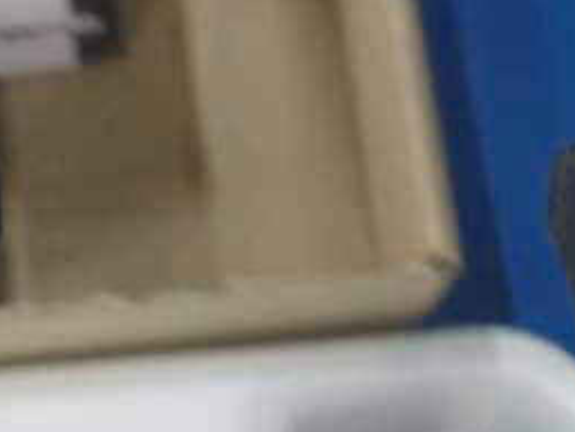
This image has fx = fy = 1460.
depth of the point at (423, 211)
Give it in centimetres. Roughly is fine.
About 30 centimetres.
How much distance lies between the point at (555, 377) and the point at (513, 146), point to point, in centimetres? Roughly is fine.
About 8 centimetres.
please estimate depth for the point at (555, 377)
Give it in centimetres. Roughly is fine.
About 32 centimetres.
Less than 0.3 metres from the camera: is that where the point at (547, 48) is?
No.
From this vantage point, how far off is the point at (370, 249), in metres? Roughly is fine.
About 0.37 metres.
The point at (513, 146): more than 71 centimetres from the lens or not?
No.
